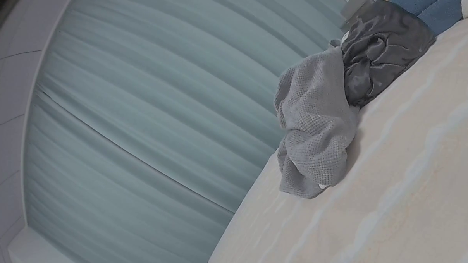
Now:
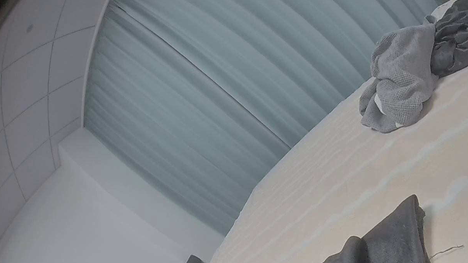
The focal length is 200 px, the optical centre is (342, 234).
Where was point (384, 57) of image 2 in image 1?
[286, 102]
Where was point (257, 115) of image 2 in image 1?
[193, 187]
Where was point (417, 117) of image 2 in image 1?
[344, 169]
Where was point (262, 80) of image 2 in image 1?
[190, 151]
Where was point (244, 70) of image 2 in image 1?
[170, 143]
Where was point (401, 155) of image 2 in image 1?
[333, 238]
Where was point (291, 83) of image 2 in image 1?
[219, 147]
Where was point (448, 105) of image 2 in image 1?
[379, 144]
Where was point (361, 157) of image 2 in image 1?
[289, 238]
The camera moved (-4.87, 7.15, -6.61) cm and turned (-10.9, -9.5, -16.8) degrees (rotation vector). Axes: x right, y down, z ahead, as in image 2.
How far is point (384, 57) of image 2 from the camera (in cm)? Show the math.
Match in image 1: (286, 102)
Lens distortion: too large to triangulate
Estimated depth ≈ 25.9 cm
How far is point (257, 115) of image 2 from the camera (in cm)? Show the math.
Match in image 1: (193, 187)
Lens distortion: too large to triangulate
Estimated depth ≈ 136.0 cm
